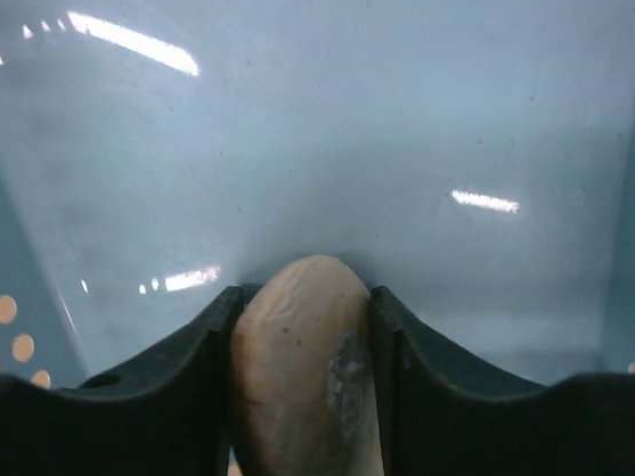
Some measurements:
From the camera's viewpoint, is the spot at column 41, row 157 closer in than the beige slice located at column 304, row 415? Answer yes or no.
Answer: No
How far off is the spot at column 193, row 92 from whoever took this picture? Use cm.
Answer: I'd estimate 12.8 cm.
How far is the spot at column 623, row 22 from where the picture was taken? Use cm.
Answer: Close to 11.7 cm.
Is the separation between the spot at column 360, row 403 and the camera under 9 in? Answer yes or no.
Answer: Yes
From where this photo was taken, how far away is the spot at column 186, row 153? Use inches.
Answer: The camera is 5.3 in from the spot at column 186, row 153.
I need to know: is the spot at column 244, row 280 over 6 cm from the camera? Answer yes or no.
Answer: Yes
